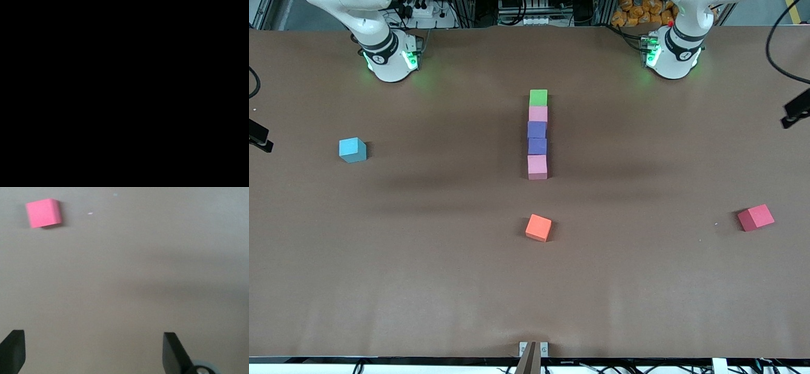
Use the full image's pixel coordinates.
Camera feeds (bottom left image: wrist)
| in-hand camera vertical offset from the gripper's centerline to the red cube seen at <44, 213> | 12.5 cm up |
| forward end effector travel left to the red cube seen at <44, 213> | 39.2 cm |
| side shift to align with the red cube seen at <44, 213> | 14.2 cm left |
